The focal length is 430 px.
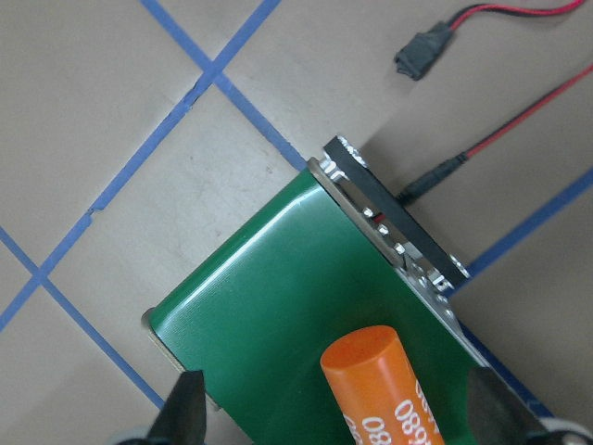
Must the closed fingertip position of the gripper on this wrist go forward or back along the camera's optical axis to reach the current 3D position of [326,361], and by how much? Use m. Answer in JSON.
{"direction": "forward", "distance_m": 0.081}

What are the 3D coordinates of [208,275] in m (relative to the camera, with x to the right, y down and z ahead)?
(-0.057, 0.032, 0.269)

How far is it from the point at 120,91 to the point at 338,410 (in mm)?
285

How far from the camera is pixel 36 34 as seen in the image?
345 millimetres

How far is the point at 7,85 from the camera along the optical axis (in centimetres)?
35.8

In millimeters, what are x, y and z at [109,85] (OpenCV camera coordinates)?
(-150, -110, 340)

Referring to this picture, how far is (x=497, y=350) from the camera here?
1.032 feet

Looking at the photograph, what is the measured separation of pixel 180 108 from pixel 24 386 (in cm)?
30.7

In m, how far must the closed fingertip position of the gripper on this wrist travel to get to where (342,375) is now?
0.071

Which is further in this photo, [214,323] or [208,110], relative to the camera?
[208,110]

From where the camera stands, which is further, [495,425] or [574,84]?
[574,84]

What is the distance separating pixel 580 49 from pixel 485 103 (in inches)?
2.51

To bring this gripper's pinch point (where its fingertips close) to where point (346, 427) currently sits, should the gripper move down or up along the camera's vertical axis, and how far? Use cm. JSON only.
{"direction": "down", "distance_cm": 7.0}

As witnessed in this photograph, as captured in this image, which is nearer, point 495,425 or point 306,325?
point 495,425

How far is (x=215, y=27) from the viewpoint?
12.42 inches

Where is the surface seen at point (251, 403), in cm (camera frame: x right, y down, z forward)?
(-3.1, 11.6, 27.8)

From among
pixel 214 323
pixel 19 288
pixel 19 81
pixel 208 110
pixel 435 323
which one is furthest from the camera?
pixel 19 288

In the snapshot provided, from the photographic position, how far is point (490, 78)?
284 mm

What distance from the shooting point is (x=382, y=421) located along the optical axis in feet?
0.741

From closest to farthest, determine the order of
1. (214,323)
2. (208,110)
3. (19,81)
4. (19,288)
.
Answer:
1. (214,323)
2. (208,110)
3. (19,81)
4. (19,288)

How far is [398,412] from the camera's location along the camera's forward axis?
0.226 metres

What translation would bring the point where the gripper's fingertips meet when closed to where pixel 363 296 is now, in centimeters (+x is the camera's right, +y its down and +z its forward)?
(2.6, -1.5, 9.2)

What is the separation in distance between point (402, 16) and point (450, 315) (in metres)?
0.198

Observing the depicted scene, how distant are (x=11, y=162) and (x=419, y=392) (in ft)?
1.218

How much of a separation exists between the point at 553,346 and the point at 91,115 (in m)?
0.394

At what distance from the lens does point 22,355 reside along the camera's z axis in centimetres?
40.2

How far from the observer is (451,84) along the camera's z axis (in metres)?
0.290
